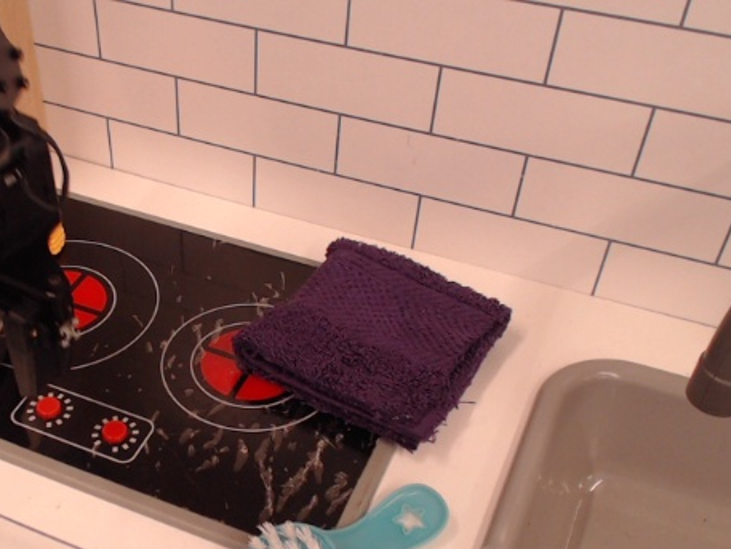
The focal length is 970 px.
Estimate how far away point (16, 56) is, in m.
0.384
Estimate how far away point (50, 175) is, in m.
0.409
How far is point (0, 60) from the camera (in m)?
0.363
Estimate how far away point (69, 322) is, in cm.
40.3
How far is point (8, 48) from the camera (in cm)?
37.3
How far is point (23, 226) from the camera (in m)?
0.409
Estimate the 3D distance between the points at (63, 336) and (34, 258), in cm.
3.4
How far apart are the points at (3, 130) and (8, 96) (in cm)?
2.2
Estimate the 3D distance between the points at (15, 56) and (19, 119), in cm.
2.7
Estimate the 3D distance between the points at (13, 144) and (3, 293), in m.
0.064
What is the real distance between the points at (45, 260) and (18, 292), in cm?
2.3
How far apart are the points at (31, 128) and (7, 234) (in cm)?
4.4
